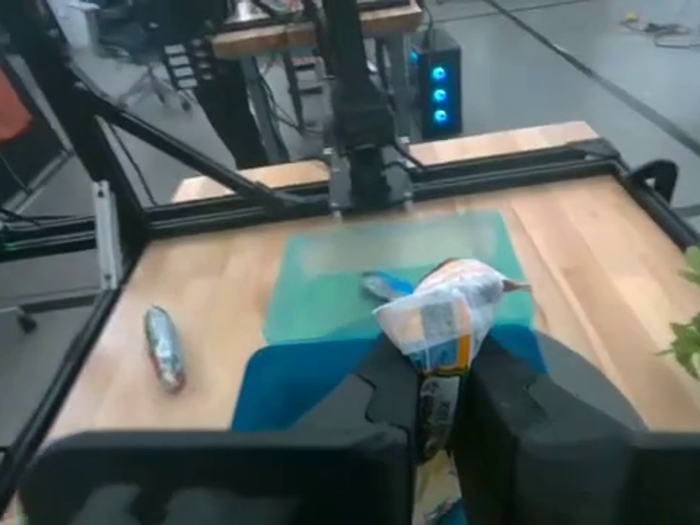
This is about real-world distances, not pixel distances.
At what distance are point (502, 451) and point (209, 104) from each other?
7.182ft

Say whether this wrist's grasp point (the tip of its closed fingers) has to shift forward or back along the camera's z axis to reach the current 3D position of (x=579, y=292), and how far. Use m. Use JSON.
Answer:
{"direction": "forward", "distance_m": 0.401}

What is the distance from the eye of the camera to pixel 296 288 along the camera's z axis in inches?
21.75

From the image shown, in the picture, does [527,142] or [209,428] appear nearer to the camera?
[209,428]

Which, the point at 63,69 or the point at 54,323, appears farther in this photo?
the point at 54,323

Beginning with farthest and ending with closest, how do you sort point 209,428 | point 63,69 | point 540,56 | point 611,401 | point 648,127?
point 540,56 → point 648,127 → point 63,69 → point 209,428 → point 611,401

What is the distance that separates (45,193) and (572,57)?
384.2 cm

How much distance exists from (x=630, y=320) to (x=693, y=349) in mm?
131

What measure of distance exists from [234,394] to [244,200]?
1.178 feet

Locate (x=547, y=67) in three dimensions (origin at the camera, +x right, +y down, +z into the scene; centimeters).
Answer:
(149.0, -147.0, 340.0)

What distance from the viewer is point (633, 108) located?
8.786 feet

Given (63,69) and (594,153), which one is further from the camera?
(594,153)

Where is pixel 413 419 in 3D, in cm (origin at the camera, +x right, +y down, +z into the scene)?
(0.9, 2.1, 6.3)

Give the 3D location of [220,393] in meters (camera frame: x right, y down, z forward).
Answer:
(-0.131, 0.134, 0.494)

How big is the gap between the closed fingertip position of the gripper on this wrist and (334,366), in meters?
0.349

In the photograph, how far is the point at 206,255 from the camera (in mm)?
694

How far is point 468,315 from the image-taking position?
8.0 centimetres

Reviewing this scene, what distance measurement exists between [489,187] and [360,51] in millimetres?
270

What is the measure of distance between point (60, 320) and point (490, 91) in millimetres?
2880

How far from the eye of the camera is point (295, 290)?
1.801 feet

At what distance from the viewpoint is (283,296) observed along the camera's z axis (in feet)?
1.620

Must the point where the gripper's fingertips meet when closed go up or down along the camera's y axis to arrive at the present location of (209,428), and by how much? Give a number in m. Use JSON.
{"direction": "down", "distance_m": 0.141}

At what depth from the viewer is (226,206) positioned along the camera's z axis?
0.757 meters

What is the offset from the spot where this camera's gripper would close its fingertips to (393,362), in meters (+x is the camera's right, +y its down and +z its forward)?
(-0.012, -0.001, -0.030)

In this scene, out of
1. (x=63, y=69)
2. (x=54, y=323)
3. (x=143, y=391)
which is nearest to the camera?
(x=143, y=391)

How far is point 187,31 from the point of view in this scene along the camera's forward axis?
1855mm

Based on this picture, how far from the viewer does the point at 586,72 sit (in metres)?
3.238
